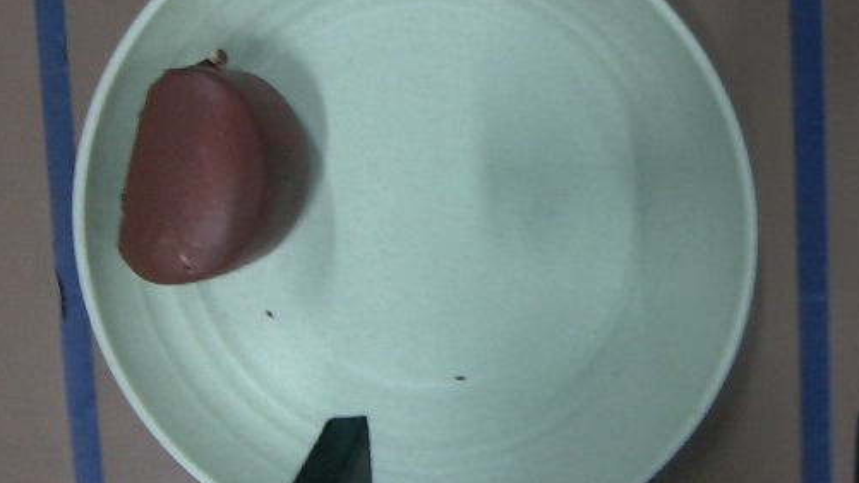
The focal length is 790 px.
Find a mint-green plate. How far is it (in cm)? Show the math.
Location: (681, 79)
Endpoints: (74, 220), (756, 220)
Size in the image = 756 − 74 = 682 px
Physical size ≈ 19.8 cm
Distance = focal length × physical size / size in the image = 790 × 19.8 / 682 = 22.9 cm
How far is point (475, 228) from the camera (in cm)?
25.2
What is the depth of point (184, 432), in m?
0.240
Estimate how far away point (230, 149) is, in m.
0.212
